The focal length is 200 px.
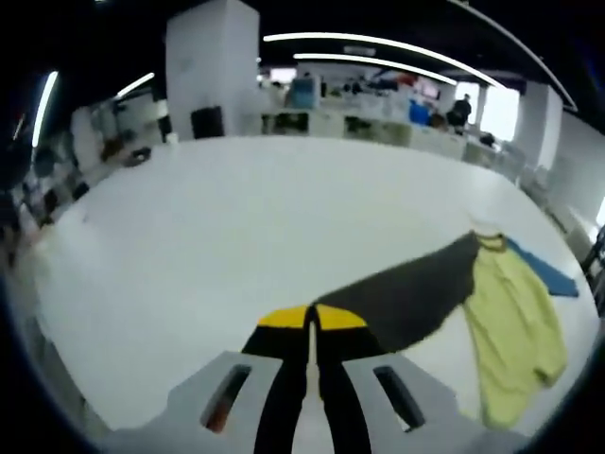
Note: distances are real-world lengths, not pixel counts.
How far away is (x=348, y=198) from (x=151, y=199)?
0.57 meters

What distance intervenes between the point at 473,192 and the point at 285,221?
0.68 meters

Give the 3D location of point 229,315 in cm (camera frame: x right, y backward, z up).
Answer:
(-10.7, -23.2, -12.5)

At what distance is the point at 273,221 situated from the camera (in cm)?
39.4

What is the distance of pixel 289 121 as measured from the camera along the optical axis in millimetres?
3221

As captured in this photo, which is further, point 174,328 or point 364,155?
point 364,155

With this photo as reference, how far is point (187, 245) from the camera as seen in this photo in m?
0.33

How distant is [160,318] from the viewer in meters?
0.21

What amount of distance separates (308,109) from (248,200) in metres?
1.93

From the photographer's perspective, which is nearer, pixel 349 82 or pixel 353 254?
pixel 353 254

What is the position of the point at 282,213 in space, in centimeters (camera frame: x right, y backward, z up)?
(-5.7, -41.7, 1.7)

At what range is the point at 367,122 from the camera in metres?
4.13

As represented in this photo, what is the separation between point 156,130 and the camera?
7.680 ft

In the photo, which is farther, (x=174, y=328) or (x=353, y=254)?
(x=353, y=254)

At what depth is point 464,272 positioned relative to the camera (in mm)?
277

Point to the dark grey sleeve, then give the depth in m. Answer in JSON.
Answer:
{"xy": [406, 293], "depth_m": 0.254}

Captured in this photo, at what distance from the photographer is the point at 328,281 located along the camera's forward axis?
285 millimetres

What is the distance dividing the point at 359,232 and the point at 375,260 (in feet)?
0.24
